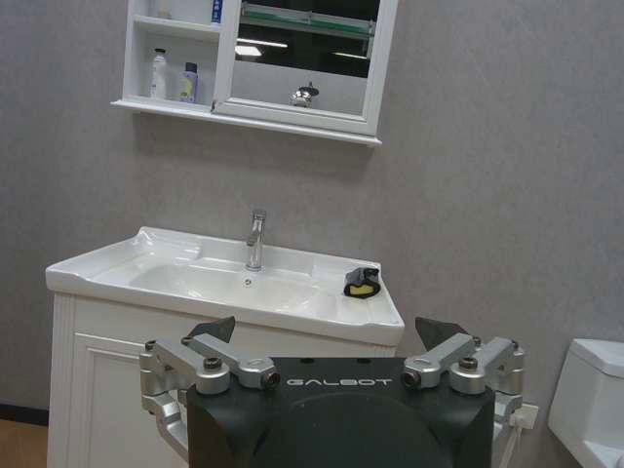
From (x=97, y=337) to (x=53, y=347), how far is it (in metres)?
0.12

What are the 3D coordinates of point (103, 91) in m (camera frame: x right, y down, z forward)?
(-0.652, -0.466, 1.212)

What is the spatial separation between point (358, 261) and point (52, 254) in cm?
106.4

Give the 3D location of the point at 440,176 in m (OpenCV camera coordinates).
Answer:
(0.423, -0.186, 1.197)

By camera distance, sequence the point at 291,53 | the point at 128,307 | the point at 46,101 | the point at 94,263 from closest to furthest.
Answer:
the point at 128,307 → the point at 94,263 → the point at 291,53 → the point at 46,101

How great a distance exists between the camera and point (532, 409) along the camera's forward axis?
126.8cm

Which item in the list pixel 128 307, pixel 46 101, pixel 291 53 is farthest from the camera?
pixel 46 101

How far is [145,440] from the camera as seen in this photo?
0.89 metres

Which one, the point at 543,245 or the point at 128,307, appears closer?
the point at 128,307

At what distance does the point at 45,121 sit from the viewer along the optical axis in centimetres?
124.0

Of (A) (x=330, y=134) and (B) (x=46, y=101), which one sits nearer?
(A) (x=330, y=134)

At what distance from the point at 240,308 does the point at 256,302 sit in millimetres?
356

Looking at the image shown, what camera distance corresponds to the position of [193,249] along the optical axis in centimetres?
123.1

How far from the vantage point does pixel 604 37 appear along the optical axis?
1097 mm

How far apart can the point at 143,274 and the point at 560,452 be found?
1517mm

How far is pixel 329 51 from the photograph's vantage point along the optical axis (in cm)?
107.4

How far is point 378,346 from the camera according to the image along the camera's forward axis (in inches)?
31.58

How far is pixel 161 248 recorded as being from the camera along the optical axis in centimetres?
122.8

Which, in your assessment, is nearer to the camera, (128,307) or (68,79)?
(128,307)

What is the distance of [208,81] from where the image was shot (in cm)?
118.8

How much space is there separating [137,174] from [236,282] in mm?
497

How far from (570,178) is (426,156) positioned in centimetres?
45.5

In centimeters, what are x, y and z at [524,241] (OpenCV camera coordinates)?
(70.2, 1.8, 121.3)
